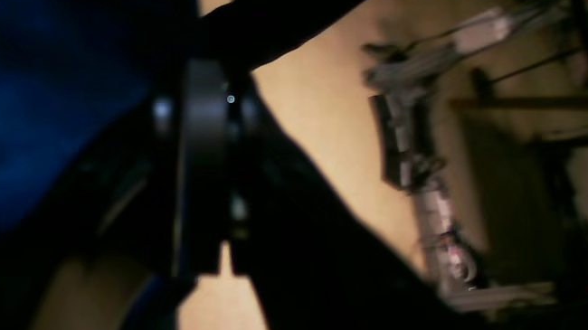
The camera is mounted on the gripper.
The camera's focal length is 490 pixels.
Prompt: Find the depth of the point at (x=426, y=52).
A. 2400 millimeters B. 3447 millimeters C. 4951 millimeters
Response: A. 2400 millimeters

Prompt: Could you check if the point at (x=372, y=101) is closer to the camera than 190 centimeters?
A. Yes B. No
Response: B. No

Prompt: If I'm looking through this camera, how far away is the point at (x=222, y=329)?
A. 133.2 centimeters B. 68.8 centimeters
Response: A. 133.2 centimeters

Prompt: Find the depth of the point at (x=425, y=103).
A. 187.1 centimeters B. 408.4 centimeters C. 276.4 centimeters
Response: C. 276.4 centimeters

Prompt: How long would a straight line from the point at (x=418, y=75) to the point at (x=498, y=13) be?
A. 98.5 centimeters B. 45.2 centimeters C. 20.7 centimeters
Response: B. 45.2 centimeters

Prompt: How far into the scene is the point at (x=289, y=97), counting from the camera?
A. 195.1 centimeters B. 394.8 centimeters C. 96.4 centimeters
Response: A. 195.1 centimeters

